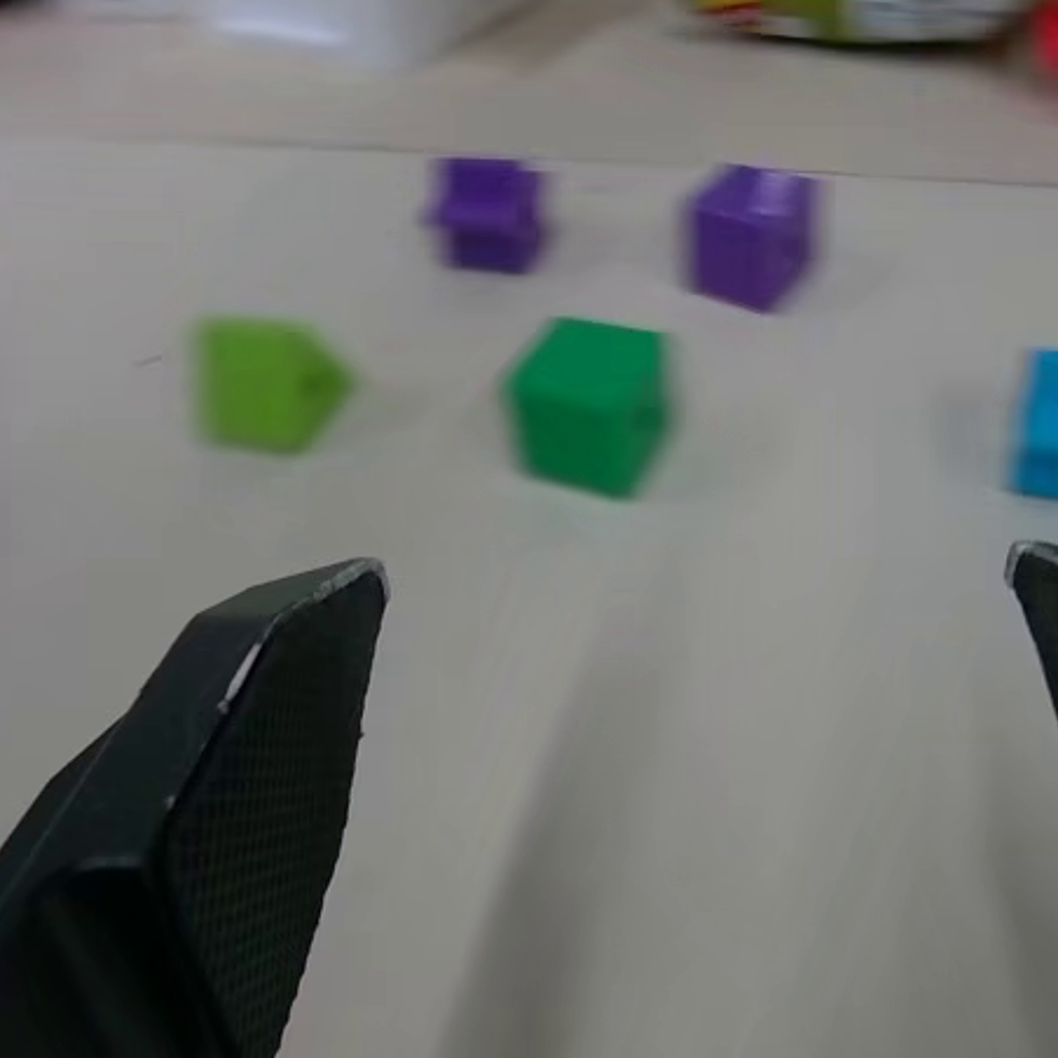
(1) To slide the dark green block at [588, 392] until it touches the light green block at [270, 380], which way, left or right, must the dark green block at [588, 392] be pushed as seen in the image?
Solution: left
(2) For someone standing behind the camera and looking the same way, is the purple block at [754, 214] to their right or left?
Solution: right
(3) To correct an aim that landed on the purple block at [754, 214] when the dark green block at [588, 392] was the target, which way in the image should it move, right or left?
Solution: left
